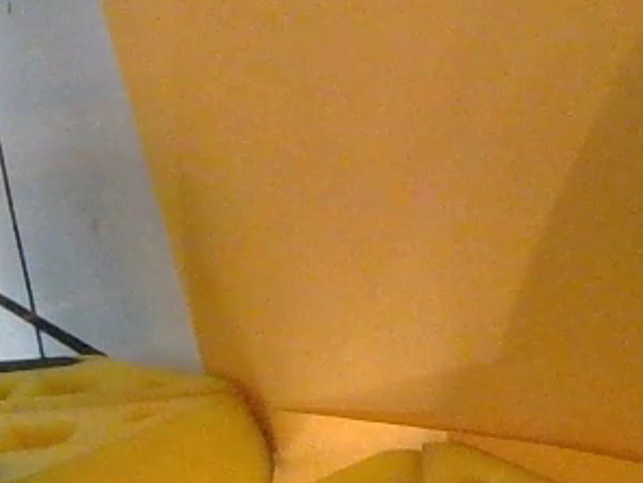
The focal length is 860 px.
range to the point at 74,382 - 14.4 cm
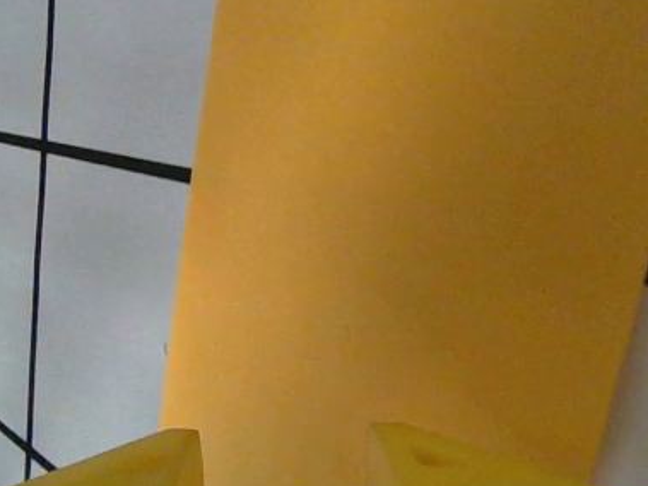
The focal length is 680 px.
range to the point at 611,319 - 10.1 cm
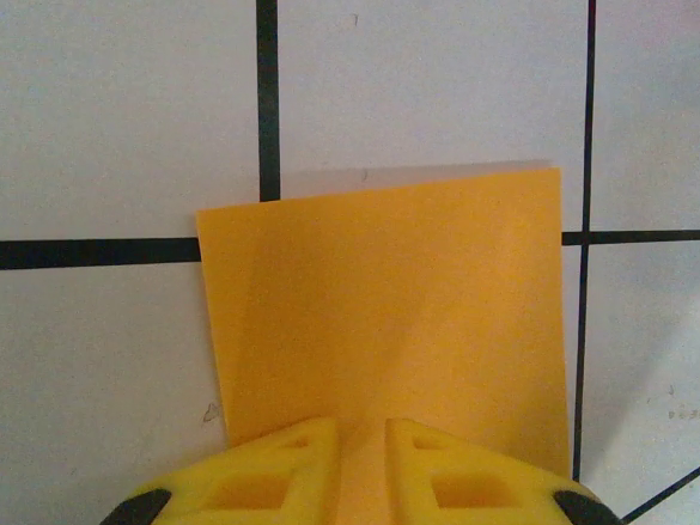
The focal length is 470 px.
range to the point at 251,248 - 8.2 cm
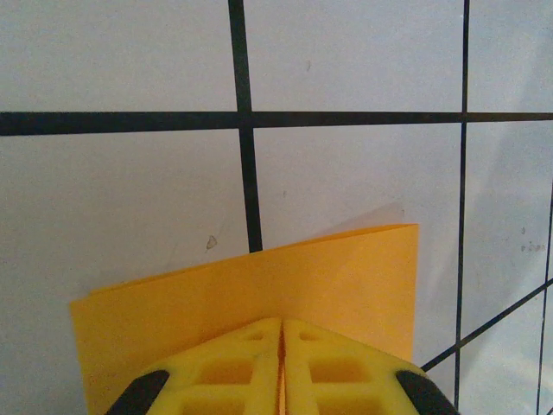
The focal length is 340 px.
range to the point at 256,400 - 5.6 cm
